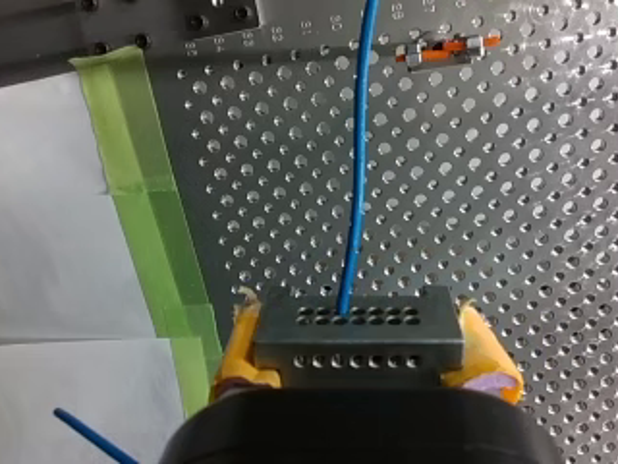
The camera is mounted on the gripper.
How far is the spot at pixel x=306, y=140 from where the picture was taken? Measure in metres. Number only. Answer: 0.409
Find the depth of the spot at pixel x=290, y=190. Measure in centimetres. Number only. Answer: 42.2
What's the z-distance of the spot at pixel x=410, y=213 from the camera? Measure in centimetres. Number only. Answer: 41.8
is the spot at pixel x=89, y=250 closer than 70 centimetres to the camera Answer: yes
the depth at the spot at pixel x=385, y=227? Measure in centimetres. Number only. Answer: 41.8
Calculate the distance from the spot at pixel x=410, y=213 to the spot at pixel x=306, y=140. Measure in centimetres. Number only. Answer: 9.1
